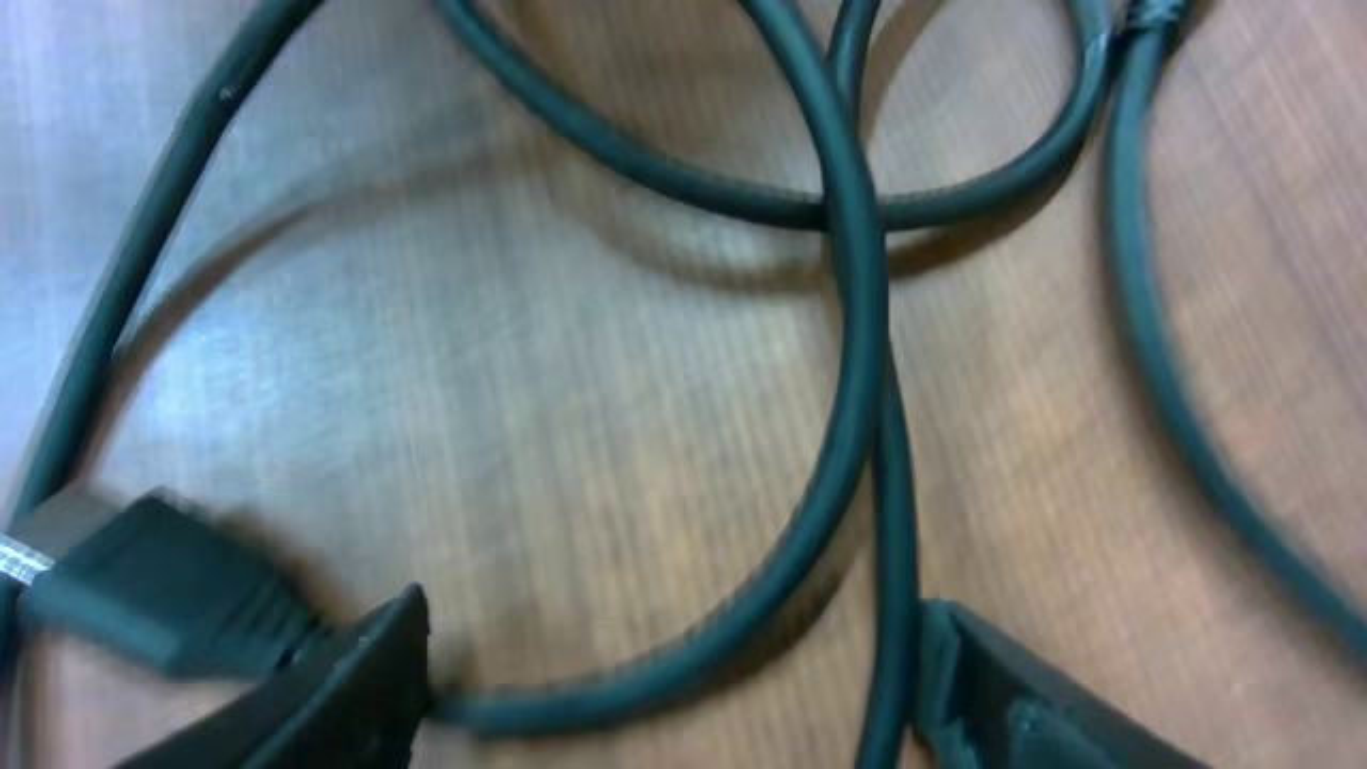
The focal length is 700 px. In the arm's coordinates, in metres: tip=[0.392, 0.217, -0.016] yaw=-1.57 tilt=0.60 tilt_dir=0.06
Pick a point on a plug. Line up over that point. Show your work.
Plug: at (163, 590)
Where the gripper would land: (676, 633)
Offset right in the picture ≈ -0.075 m
Offset up in the picture ≈ 0.005 m
Picture right, in the arm's axes = (cos(yaw), sin(yaw)) = (cos(-1.57), sin(-1.57)) = (0.001, -1.000)
Picture up, in the arm's axes = (-sin(yaw), cos(yaw)) = (1.000, 0.001)
Move = offset right * picture right + offset up * picture up = -0.075 * (0.001, -1.000) + 0.005 * (1.000, 0.001) = (0.005, 0.075) m
Goal = tip + move = (0.392, 0.217) + (0.005, 0.075) = (0.397, 0.292) m
Distance to move = sqrt(0.005^2 + 0.075^2) = 0.075 m
Lined up already (within 0.02 m)? 0.075 >= 0.02, so no
